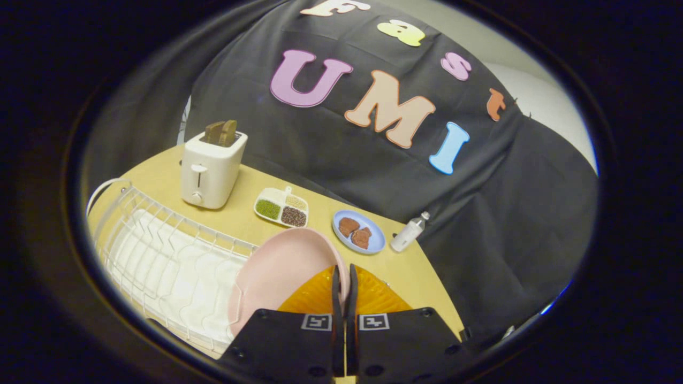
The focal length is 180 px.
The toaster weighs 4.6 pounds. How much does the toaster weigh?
4.6 pounds
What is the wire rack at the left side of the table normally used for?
Drying washed dishes
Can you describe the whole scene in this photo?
A gripper with dark fingers reaches over a yellowish table holding a toaster, a dish rack, a pink dish, a divided dish, a blue plate with brown pieces of food and a small bottle. Behind the table hangs a dark cloth decorated with large colourful letters. The view is round and distorted, with black around its edges.
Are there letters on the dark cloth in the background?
Yes, there are colourful letters on the dark cloth.
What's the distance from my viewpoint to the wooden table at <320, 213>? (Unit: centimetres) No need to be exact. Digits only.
61
